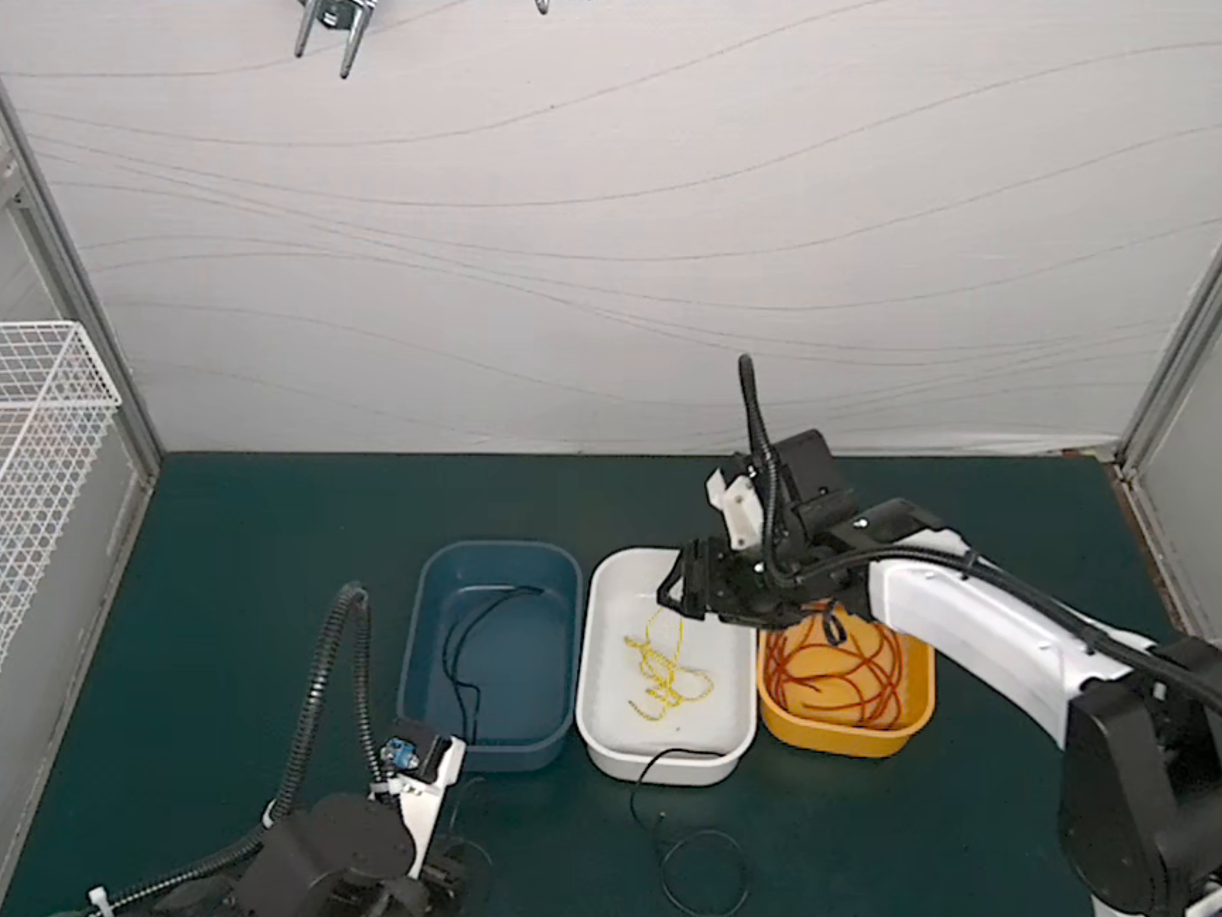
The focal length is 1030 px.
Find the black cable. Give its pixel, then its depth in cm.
(522, 586), 110.0 cm
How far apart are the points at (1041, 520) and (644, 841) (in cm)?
65.1
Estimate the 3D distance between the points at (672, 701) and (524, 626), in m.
0.180
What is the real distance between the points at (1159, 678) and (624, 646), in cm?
57.7
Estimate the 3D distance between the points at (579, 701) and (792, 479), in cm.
31.1
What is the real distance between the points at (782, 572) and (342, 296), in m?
0.605
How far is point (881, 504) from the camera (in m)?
0.729
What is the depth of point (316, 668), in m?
0.485
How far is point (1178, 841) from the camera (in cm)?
53.5
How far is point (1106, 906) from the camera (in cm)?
55.8
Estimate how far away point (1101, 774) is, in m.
0.519
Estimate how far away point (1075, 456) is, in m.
1.284
